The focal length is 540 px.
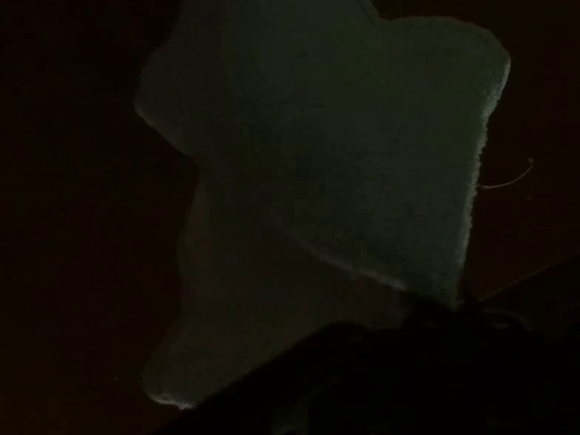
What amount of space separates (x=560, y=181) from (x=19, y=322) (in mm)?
398

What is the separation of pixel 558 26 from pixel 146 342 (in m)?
0.354

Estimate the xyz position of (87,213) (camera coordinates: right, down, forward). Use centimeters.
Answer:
(-11.8, -0.2, 33.1)

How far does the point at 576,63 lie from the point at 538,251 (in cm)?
15.7

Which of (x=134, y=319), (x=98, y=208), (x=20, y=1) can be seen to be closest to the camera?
(x=20, y=1)

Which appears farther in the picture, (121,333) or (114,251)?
(121,333)

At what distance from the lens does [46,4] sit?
0.911 feet

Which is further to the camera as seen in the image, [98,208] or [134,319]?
[134,319]

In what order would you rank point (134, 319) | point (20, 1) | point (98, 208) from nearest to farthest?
point (20, 1), point (98, 208), point (134, 319)

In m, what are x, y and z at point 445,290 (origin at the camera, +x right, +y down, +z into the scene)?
(0.041, 0.019, 0.138)

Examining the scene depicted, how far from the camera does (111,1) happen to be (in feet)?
0.930

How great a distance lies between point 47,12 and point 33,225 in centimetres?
11.9

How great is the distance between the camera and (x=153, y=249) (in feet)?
1.156

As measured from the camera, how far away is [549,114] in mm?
383

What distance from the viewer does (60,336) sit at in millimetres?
364

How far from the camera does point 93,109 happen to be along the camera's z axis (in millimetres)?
305

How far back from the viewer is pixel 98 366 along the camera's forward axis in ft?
1.253

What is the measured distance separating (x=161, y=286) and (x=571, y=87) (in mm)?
319

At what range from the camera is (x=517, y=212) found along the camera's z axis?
0.418m

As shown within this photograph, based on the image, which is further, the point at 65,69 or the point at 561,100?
the point at 561,100

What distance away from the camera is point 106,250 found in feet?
1.129

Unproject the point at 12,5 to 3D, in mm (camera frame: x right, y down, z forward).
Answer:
(-133, -102, 275)

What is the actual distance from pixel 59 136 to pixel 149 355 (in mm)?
165
